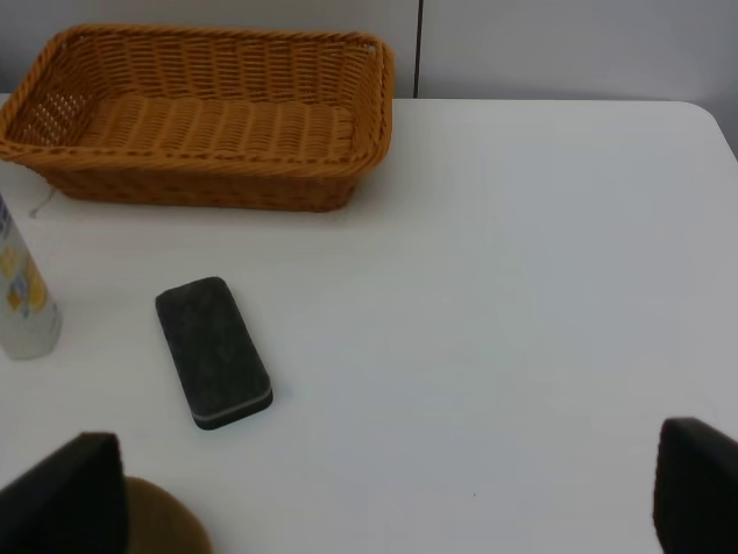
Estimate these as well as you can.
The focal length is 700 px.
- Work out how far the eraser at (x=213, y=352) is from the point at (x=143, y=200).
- I'd say 7.2 inches.
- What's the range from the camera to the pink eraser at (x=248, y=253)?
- There isn't a pink eraser in this view.
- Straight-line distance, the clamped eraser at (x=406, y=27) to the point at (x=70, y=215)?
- I can't find the clamped eraser in this picture.
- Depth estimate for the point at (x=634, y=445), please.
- Its depth is about 16.7 inches.
